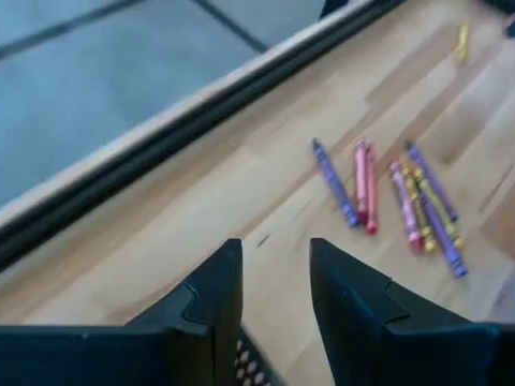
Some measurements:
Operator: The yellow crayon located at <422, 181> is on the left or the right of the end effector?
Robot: Right.
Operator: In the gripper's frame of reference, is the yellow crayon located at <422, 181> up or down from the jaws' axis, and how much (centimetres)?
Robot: Down: 4.3 cm.
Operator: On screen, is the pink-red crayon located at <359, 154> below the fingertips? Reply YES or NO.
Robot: NO.
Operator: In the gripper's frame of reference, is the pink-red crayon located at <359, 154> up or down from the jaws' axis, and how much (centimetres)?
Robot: Down: 2.0 cm.
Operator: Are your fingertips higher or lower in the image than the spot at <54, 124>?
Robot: Lower.
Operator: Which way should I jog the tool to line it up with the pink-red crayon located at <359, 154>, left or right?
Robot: Right.
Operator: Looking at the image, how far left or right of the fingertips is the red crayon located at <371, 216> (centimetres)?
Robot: Right: 9.6 cm.
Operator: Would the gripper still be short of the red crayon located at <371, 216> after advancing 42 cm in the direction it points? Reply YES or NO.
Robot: NO.
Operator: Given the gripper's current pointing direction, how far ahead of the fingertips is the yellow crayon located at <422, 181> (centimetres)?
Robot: About 21.5 cm.
